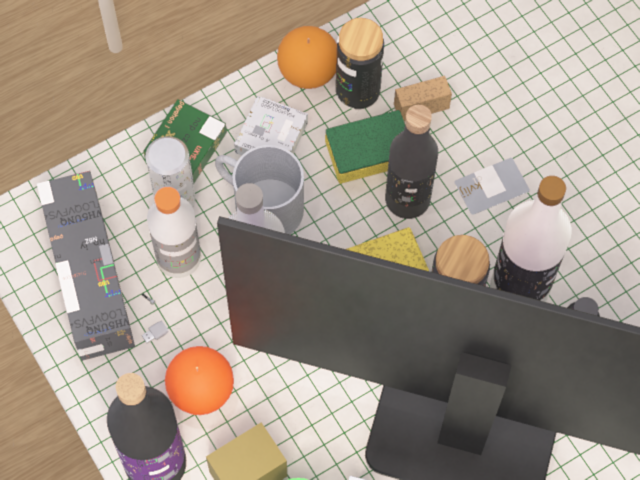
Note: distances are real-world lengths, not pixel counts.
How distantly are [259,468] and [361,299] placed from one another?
319mm

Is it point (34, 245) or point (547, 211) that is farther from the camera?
point (34, 245)

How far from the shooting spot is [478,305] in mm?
1579

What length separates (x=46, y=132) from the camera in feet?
10.346

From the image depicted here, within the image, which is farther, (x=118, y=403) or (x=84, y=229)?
(x=84, y=229)

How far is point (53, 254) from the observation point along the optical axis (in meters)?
1.976

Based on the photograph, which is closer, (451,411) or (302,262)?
(302,262)

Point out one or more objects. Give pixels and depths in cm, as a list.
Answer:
- bottle [534,243]: 183.7 cm

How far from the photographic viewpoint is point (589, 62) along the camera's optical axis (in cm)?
216.7

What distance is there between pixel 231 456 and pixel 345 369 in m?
0.168

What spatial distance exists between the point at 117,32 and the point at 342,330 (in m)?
1.556

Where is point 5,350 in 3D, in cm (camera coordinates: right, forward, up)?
(-58.6, 297.5, -20.6)

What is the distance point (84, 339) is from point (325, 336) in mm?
325

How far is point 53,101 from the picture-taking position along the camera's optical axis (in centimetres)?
318.1

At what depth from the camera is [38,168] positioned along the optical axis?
10.244 ft

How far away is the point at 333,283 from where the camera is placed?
1.635 m

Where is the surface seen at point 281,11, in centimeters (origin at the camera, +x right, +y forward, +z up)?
(-7.9, 326.5, 46.7)

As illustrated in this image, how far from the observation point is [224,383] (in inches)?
75.56
